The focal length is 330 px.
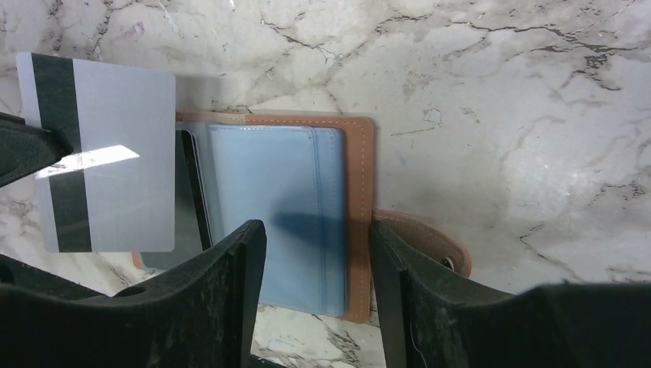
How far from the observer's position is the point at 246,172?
160 millimetres

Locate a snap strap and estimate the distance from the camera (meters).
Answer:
(430, 239), 0.144 meters

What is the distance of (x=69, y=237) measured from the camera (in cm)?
14.8

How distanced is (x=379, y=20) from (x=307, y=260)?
11.0cm

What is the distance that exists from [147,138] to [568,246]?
0.570 feet

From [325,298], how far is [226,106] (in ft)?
0.353

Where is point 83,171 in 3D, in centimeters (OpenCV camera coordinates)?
(-10.4, -0.6, 14.0)

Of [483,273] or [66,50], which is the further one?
[66,50]

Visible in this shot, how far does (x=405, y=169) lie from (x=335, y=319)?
94mm

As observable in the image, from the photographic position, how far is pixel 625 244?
0.118m

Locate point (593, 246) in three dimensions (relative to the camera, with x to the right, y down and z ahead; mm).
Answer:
(98, 22, 122)

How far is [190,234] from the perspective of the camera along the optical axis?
0.182 metres

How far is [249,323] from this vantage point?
4.59 inches

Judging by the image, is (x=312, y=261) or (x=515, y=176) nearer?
(x=515, y=176)

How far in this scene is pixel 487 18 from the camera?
0.364ft

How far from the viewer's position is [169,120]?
0.140m

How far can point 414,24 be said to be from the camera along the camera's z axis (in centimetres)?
12.0
